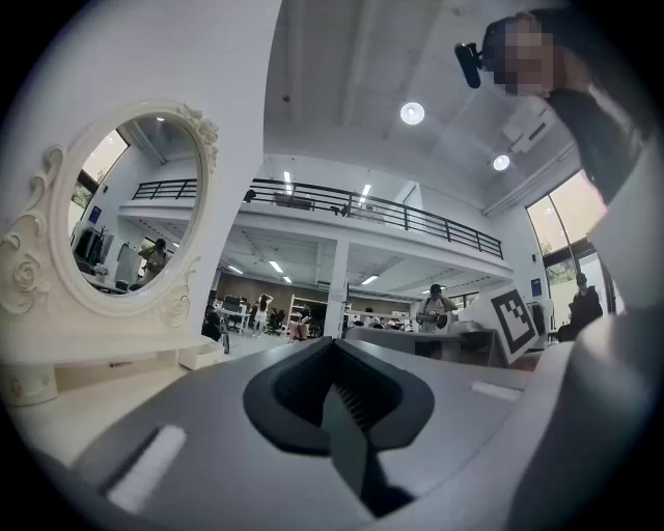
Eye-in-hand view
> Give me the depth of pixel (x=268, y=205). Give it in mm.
Depth: 2822 millimeters.
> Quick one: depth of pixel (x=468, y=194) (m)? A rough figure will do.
Approximately 3.79 meters.
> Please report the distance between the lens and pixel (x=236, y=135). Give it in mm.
Roughly 601 millimeters.
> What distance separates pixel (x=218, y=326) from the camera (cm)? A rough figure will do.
Close to 295 centimeters.
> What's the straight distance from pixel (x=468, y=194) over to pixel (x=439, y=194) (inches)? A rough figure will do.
About 44 inches, straight-line.
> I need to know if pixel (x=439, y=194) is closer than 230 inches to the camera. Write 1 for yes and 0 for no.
1
